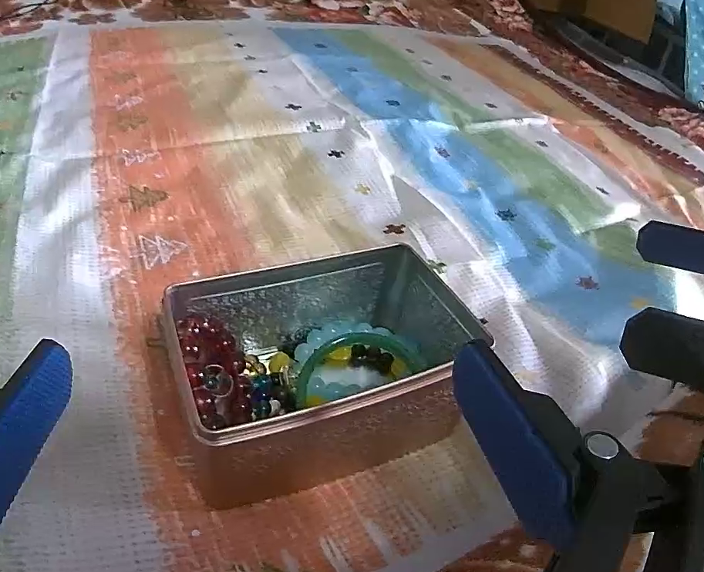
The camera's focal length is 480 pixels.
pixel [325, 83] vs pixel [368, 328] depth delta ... 295 mm
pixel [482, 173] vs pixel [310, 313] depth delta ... 232 mm
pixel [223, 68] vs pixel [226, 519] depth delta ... 368 mm
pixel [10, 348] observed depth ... 218 mm
